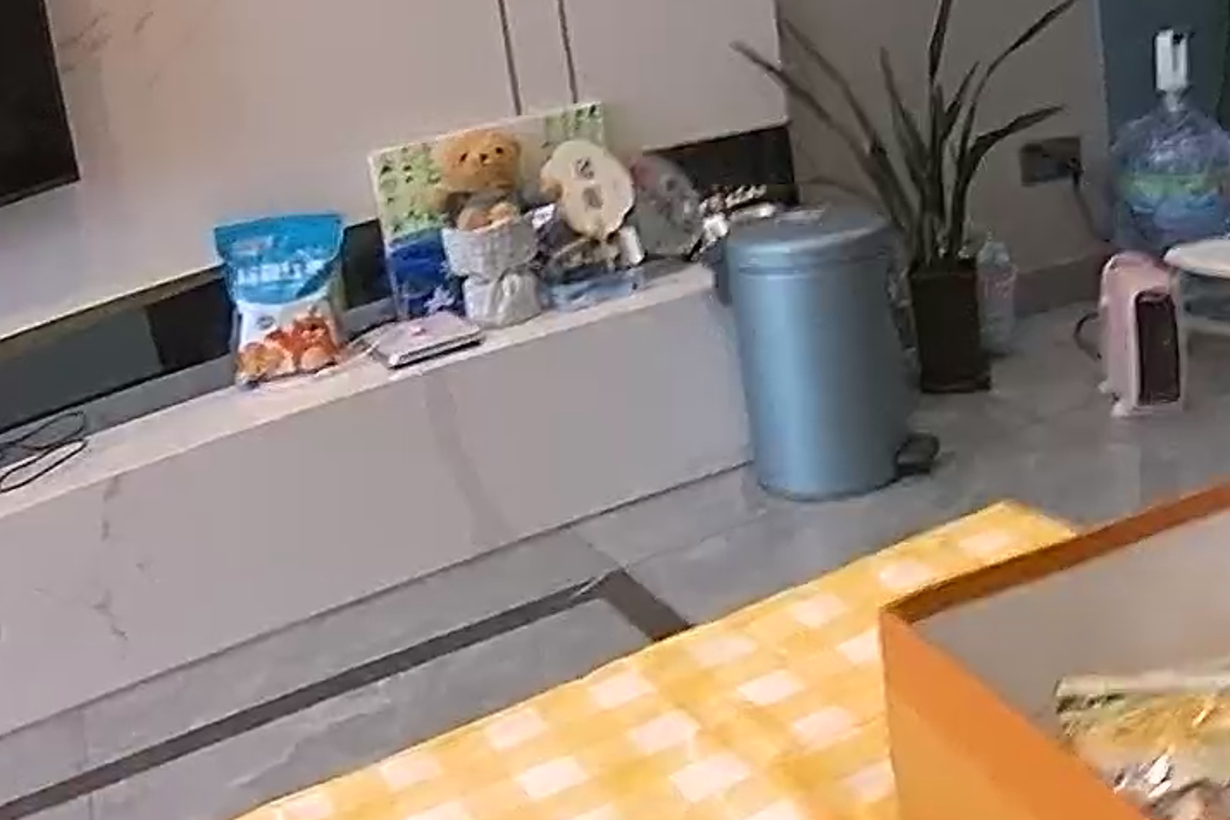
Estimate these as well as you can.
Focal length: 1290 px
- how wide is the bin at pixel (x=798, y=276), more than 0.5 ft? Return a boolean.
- True
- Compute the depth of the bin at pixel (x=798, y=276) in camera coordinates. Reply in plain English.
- From where the picture was taken, the bin at pixel (x=798, y=276) is about 5.8 ft away.
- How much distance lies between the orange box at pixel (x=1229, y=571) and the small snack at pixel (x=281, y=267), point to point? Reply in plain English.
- In the real scene, the orange box at pixel (x=1229, y=571) and the small snack at pixel (x=281, y=267) are separated by 5.2 ft, point to point.
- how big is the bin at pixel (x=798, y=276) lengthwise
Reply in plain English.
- The span of the bin at pixel (x=798, y=276) along its longest direction is 1.4 ft.
